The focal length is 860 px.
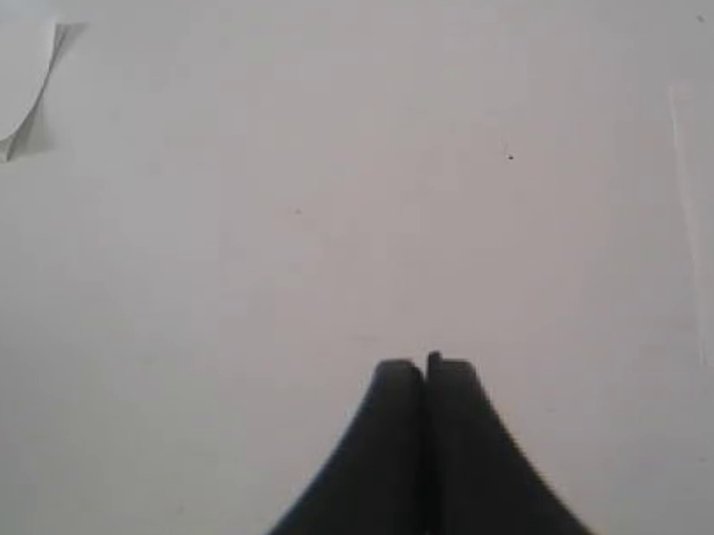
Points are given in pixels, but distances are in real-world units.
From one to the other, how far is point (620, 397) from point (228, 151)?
7.57 inches

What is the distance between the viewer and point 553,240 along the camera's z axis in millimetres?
304

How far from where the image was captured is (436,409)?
0.330 feet

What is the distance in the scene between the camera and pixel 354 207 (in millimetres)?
330

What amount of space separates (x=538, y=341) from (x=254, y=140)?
15.7 centimetres

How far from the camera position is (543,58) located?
37.6cm

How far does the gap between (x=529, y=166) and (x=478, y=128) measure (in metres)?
0.032

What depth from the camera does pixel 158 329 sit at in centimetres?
30.6

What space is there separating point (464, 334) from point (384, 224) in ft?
0.198

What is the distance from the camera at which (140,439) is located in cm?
27.7

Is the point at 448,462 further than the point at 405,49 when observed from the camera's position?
No

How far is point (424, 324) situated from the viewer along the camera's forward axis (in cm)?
28.8

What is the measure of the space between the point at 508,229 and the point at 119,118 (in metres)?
0.189

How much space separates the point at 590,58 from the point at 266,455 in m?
0.223

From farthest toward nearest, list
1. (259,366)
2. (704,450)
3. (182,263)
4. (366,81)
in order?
(366,81) > (182,263) > (259,366) > (704,450)

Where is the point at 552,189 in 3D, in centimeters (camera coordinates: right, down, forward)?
(7.4, -2.9, 32.0)

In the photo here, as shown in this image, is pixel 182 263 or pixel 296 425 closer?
pixel 296 425

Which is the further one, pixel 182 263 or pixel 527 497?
pixel 182 263

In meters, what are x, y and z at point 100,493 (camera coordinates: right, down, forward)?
(-0.075, 0.066, 0.267)

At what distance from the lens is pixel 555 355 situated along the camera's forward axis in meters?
0.272

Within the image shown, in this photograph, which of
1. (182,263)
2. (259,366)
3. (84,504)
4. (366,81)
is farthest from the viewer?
(366,81)

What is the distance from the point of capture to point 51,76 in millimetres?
423

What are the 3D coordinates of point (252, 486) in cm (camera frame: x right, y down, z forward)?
(-3.0, 6.3, 26.0)
